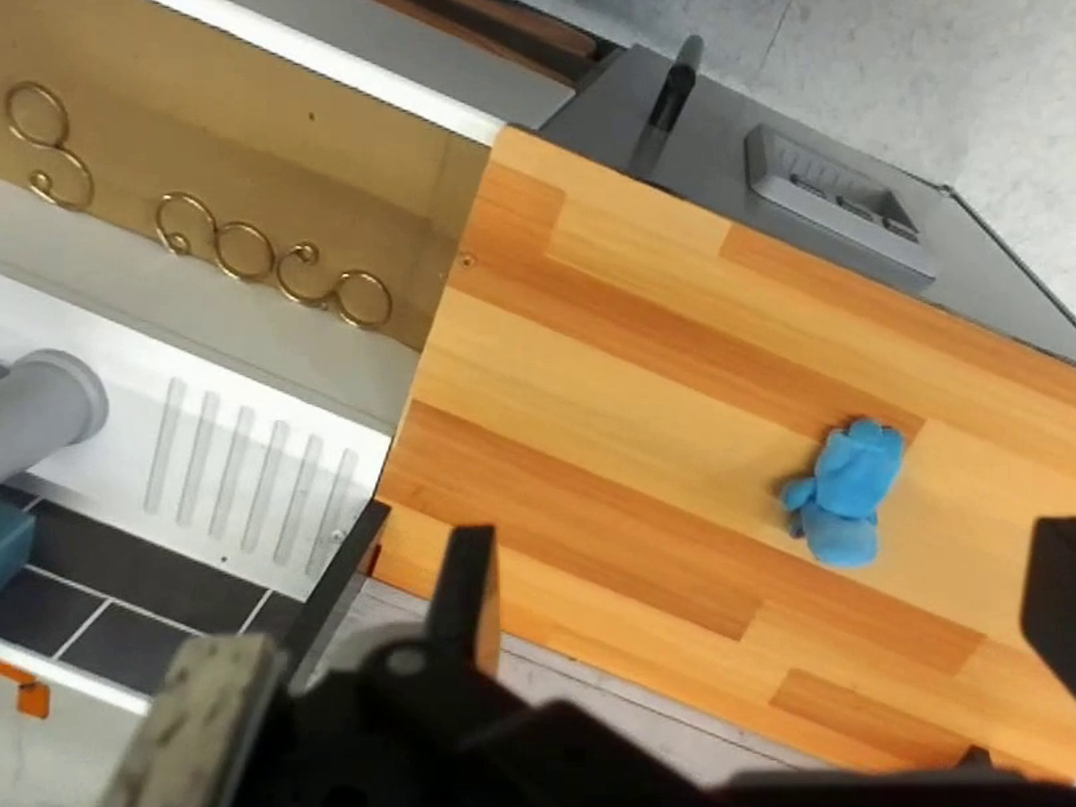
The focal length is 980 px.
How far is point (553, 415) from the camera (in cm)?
46.9
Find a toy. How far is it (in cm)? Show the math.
Location: (858, 479)
Opposite edges: (816, 560), (857, 418)
Span in the image = √((857 − 816)² + (560 − 418)²) = 148 px
Physical span ≈ 6.6 cm
Depth = focal length × physical span ÷ span in the image = 980 × 6.6 ÷ 148 = 43.7 cm
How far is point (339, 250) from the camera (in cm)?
54.4
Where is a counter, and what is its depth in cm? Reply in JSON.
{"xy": [607, 354], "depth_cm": 45.1}
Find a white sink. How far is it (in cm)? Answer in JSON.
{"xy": [141, 285], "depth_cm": 51.6}
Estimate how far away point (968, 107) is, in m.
0.925
